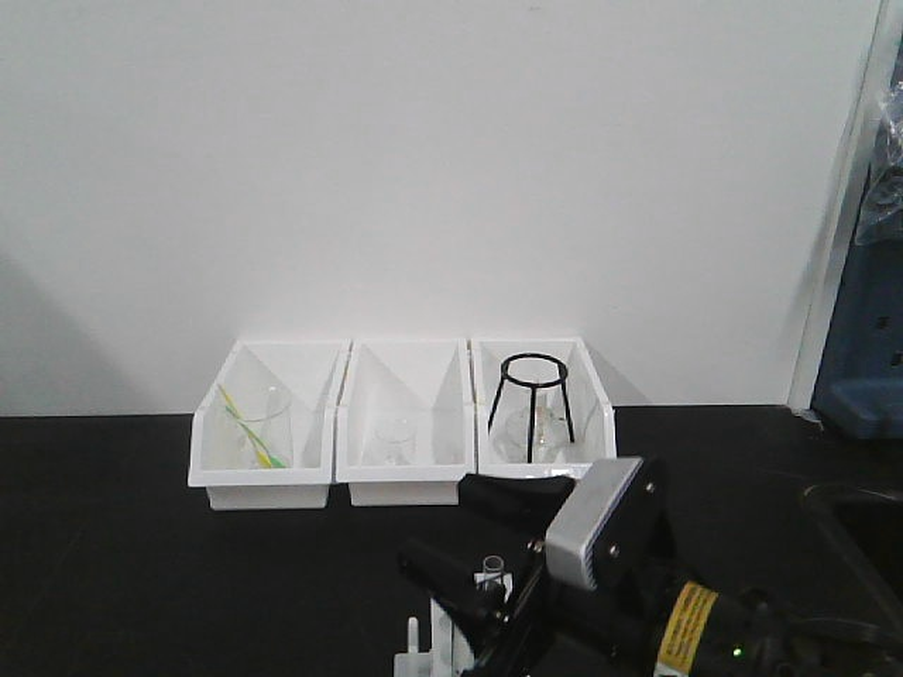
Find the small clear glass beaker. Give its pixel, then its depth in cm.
(400, 435), 92.0 cm
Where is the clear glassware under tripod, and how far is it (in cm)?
(508, 436), 91.9 cm
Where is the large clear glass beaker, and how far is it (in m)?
(264, 419), 0.960 m
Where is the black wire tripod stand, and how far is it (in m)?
(535, 371), 0.957 m
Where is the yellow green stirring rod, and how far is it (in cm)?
(267, 457), 86.1 cm
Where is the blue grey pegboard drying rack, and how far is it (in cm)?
(859, 380), 95.4 cm
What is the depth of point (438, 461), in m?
0.888
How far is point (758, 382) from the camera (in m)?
1.006
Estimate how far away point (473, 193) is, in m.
0.871
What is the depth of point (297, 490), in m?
0.773
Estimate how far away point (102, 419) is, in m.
0.985
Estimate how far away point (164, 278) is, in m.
0.914
